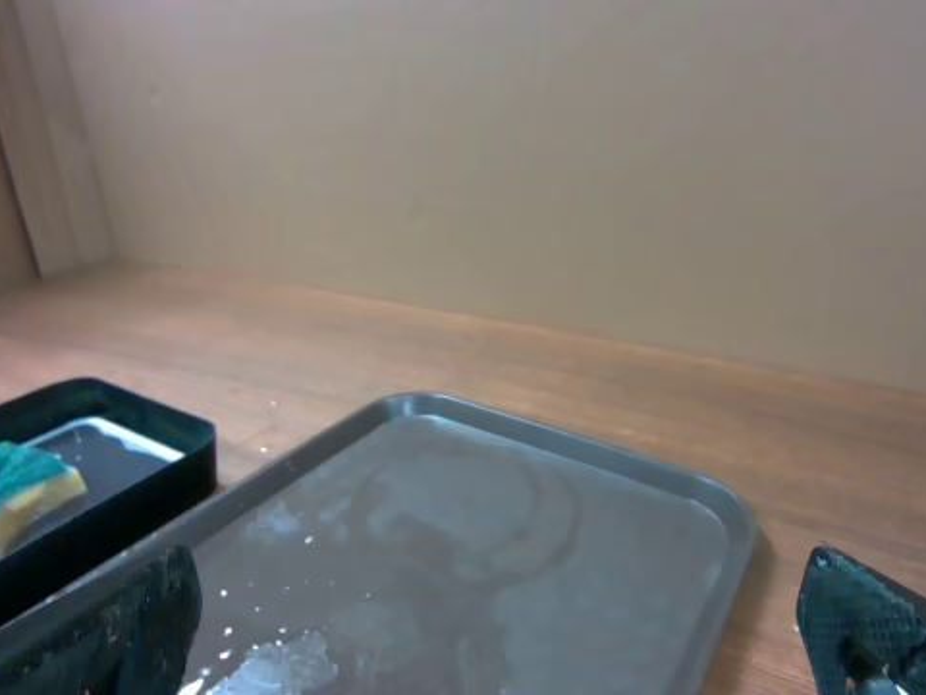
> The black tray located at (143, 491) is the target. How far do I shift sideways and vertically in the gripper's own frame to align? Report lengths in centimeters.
21.6 cm left / 16.4 cm down.
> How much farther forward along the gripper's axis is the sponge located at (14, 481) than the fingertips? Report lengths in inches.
Approx. 9.6 in.
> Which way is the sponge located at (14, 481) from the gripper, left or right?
Left.
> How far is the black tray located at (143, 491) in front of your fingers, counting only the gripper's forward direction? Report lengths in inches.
Approx. 9.1 in.
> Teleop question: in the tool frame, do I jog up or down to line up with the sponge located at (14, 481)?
Down.
